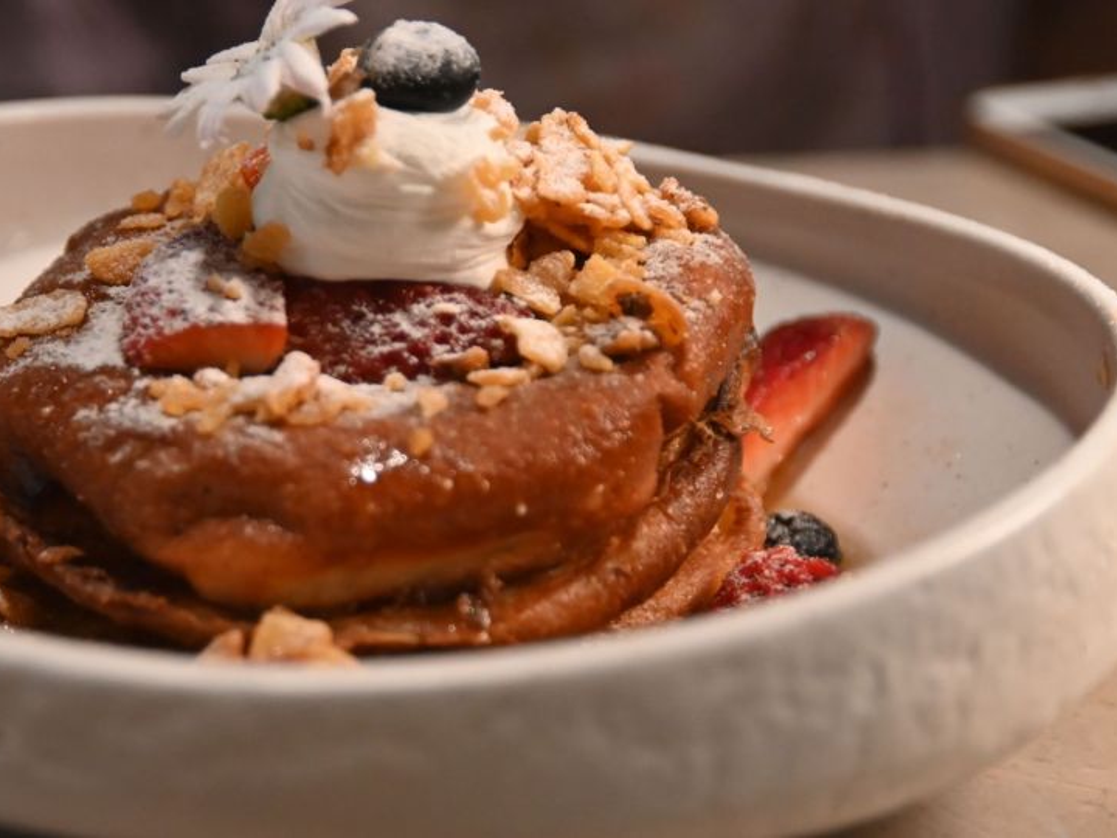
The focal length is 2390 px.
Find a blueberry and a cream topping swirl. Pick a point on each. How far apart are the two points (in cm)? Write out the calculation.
Blueberry: pixel (421, 67), depth ≈ 31.5 cm
Cream topping swirl: pixel (388, 200), depth ≈ 31.5 cm
Offset in the image plane ≈ 1.8 cm
Depth offset = 31.5 - 31.5 = 0.0 cm
Total distance = sqrt(offset in the image plane^2 + depth offset^2) = sqrt(1.8^2 + 0.0^2) = 1.8 cm
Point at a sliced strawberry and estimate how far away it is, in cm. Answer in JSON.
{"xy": [396, 325], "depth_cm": 31.5}
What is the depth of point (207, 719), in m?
0.244
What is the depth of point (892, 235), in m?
0.397
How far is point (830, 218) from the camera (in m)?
0.407
